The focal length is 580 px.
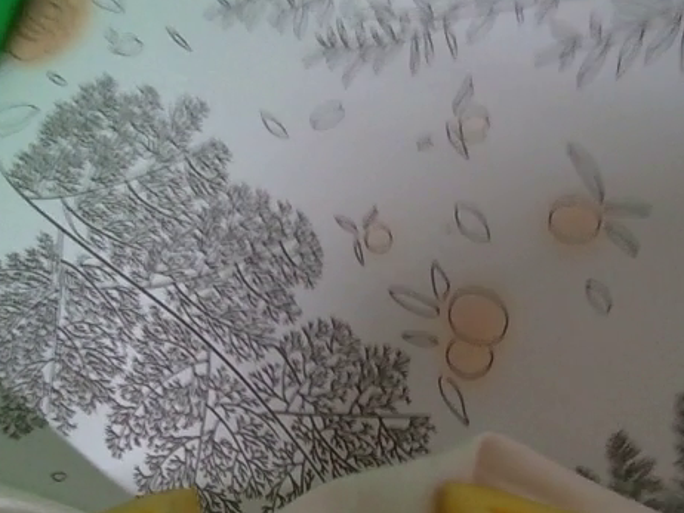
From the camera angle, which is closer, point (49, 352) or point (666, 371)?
point (666, 371)

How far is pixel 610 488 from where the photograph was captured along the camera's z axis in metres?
0.094

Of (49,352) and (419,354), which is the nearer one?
(419,354)

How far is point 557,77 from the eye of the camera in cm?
11.3

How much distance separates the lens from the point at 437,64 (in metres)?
0.120

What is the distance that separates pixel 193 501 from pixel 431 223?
6.6 cm

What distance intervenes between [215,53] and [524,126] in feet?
0.238

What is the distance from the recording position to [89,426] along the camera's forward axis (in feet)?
0.410

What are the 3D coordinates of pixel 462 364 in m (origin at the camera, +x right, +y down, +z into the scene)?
(0.022, 0.020, 0.106)

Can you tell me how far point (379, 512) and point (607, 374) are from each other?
4.5 centimetres

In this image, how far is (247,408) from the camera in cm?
11.5

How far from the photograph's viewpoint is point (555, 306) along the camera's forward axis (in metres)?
0.103

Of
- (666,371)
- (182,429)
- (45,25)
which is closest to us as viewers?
(666,371)

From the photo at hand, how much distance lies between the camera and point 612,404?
0.097 metres

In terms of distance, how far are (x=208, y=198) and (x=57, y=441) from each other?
66 mm

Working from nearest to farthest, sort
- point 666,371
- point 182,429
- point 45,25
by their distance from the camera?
1. point 666,371
2. point 182,429
3. point 45,25

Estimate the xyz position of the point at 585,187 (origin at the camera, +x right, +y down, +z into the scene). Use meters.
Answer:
(0.044, -0.012, 0.107)

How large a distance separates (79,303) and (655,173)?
4.84 inches

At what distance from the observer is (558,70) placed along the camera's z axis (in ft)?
0.370

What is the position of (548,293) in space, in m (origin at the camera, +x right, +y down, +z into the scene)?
(0.037, 0.007, 0.104)

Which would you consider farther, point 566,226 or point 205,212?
point 205,212

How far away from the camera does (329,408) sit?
0.363 feet

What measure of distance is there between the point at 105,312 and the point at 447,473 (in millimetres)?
83
